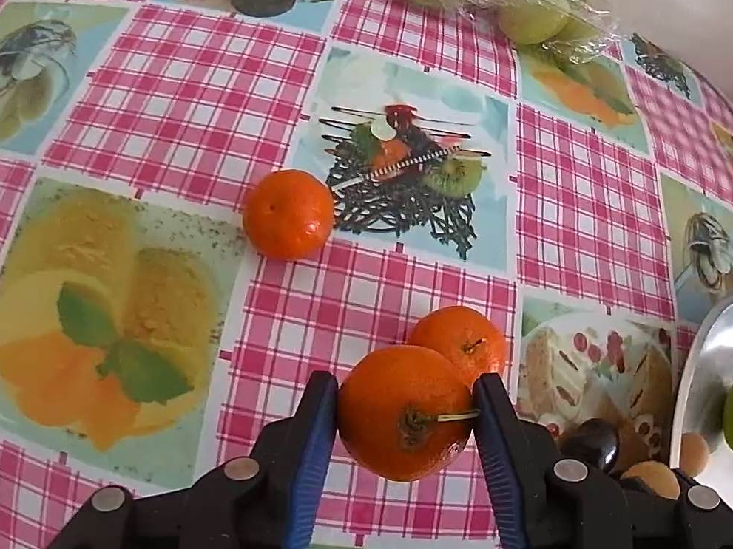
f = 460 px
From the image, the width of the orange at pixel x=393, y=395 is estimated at 3.5 centimetres.
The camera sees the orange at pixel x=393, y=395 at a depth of 10.7 centimetres.
